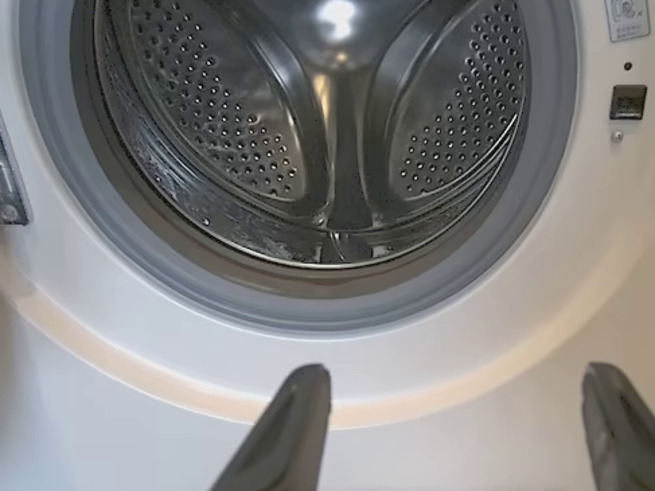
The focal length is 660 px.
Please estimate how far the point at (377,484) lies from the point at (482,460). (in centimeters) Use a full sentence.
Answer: The distance of the point at (377,484) from the point at (482,460) is about 9.0 centimeters.
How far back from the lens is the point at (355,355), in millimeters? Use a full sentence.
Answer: The camera is separated from the point at (355,355) by 493 millimeters.
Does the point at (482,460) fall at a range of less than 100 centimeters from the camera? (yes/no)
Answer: yes
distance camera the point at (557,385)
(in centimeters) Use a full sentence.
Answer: The camera sees the point at (557,385) at a depth of 46.7 centimeters.
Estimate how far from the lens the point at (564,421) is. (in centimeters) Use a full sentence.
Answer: From where the picture was taken, the point at (564,421) is about 48.4 centimeters away.
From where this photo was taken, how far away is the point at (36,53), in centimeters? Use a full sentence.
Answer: The point at (36,53) has a depth from the camera of 40.6 centimeters.
